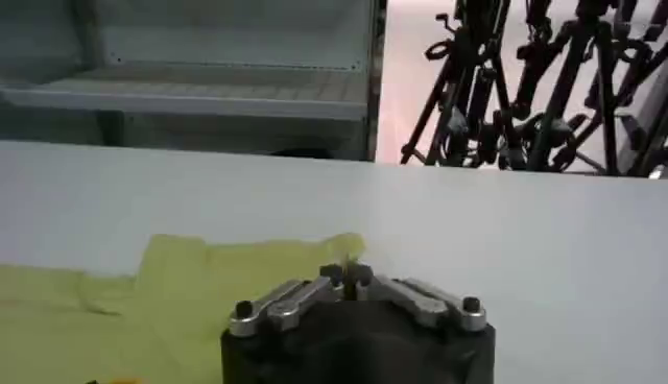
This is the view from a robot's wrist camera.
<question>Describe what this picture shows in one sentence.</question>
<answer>A robot gripper is held over a white table with a yellow-green cloth on it, with a metal shelf and a group of black tripod-like stands in the background.</answer>
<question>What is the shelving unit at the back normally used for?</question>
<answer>It is normally used for storing things.</answer>
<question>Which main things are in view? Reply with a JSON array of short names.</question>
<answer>["gripper", "white table", "yellow-green cloth", "metal shelf", "black tripod-like stands"]</answer>
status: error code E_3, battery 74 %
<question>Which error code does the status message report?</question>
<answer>E_3</answer>
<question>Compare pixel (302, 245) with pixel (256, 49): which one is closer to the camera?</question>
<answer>Pixel (302, 245).</answer>
